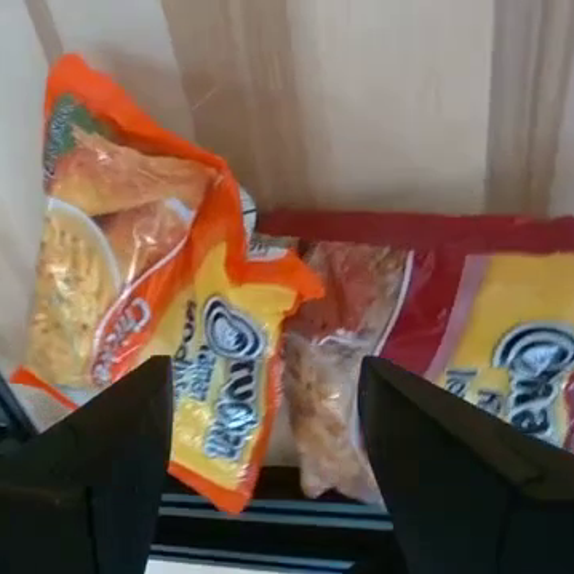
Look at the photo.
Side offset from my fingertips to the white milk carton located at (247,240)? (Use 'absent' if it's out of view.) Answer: absent
How far do the arm's fingertips sit from the orange packet located at (167,320)? (Use 'absent' if it's out of view.) Answer: 5.8 centimetres.
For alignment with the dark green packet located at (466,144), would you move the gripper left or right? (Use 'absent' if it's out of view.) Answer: absent
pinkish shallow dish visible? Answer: No.
